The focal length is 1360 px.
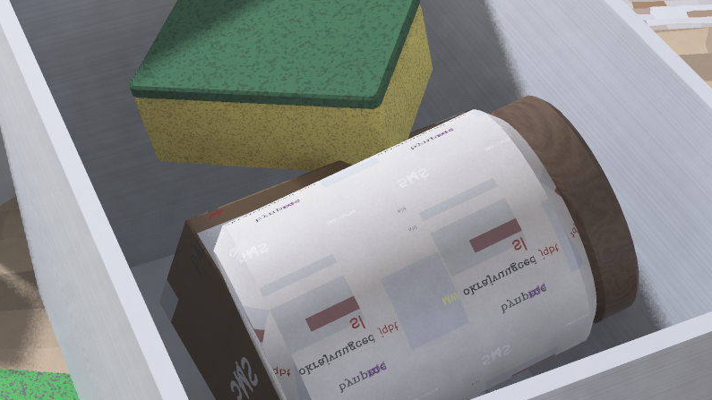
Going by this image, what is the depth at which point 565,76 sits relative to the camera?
0.514 metres

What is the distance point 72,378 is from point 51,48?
0.510 ft

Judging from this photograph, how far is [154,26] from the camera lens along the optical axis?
0.589 meters

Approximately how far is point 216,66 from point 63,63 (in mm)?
102

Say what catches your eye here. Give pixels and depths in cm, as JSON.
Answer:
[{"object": "sponge", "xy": [284, 75], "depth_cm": 49.9}, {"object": "jar", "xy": [432, 267], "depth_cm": 38.5}]

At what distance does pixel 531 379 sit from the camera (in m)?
0.349

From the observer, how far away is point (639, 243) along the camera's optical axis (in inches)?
19.57

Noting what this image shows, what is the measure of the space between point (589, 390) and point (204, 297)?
0.580 feet

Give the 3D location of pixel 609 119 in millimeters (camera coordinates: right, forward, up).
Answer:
(92, 492, 29)

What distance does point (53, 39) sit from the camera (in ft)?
1.877

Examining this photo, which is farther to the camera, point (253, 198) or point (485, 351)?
point (253, 198)

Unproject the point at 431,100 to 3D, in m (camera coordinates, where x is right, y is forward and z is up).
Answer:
(0.036, 0.647, 0.047)

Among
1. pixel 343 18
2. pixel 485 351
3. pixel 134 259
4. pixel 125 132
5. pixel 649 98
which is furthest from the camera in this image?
pixel 134 259

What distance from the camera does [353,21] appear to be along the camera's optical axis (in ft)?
1.688

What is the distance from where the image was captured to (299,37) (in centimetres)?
51.4

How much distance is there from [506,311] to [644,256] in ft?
0.406

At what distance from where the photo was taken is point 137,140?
0.626m

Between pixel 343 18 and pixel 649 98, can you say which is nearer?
pixel 649 98
